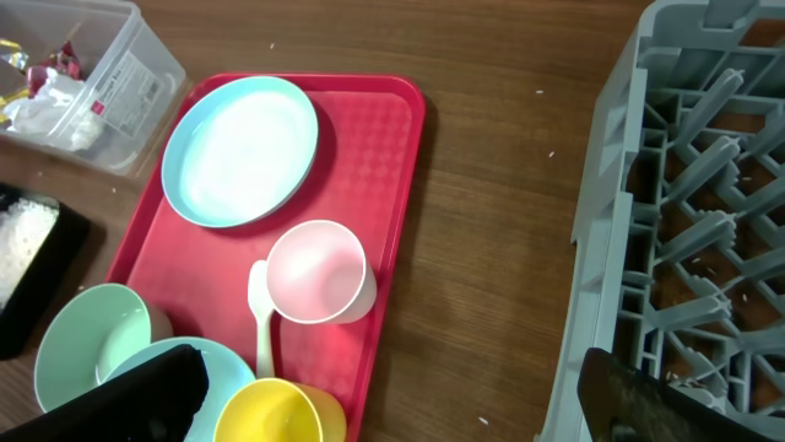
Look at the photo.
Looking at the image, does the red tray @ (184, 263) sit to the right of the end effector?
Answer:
No
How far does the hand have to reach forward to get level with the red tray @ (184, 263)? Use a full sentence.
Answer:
Looking down the gripper's axis, the fingertips are behind the red tray @ (184, 263) by 0.280 metres.
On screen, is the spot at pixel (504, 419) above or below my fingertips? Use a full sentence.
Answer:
In the picture, the spot at pixel (504, 419) is below the fingertips.
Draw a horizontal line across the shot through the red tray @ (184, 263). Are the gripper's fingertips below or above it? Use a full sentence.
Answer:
In the shot, the gripper's fingertips are below the red tray @ (184, 263).
